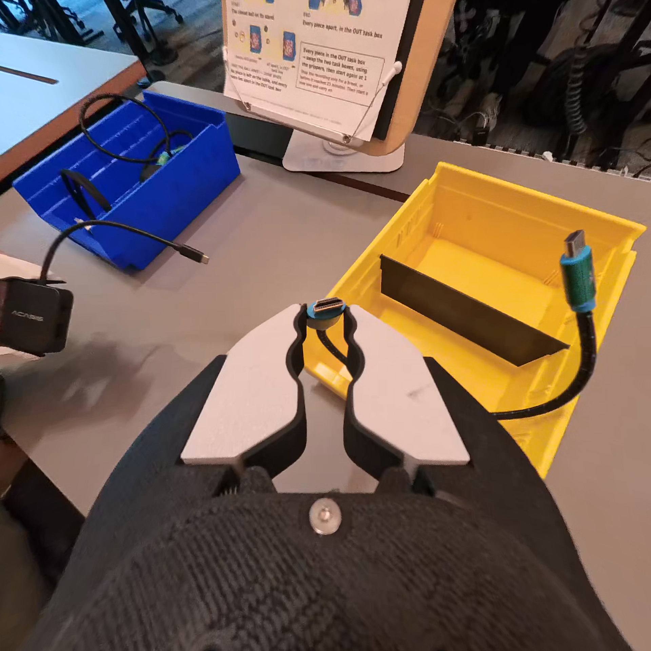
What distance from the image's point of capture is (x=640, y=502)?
0.253m

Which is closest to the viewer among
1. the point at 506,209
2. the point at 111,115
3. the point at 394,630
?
the point at 394,630

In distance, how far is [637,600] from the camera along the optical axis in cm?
22.6

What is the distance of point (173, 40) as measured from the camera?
265.7 centimetres

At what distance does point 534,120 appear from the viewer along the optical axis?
1.526 m

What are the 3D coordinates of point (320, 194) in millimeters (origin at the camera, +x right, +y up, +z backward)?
(-8, 231, -483)

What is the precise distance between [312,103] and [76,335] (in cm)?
48.3

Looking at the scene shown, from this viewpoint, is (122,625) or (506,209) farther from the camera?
(506,209)

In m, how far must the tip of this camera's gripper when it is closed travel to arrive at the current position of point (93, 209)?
0.604

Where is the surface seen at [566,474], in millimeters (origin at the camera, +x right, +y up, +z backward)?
(238, -146, -269)

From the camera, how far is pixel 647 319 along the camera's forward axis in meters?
0.323

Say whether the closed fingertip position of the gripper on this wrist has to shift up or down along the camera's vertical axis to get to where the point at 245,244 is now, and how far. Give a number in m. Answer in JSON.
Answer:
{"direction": "up", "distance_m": 0.126}

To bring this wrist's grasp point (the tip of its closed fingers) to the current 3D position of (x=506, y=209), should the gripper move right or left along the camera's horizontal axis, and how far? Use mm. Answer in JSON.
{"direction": "right", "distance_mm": 214}

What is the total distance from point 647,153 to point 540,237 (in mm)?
1827

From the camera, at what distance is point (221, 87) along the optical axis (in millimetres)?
2158

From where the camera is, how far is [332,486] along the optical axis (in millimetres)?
288

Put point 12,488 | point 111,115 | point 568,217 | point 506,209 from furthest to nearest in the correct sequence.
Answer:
point 111,115
point 12,488
point 506,209
point 568,217

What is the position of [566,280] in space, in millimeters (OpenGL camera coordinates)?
(120, 22, -136)

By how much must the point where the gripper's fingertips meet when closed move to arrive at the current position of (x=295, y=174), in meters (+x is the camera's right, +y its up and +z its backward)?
(-0.056, 0.275, -0.369)

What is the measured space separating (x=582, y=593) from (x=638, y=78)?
2733mm

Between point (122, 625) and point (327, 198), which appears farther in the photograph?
point (327, 198)

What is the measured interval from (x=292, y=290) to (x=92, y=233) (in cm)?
27.6

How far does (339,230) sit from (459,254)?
18.5 cm

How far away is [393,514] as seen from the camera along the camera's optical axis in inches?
1.98

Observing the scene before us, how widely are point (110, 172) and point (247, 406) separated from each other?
650mm

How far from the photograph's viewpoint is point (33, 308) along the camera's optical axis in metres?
0.252

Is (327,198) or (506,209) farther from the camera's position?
(327,198)
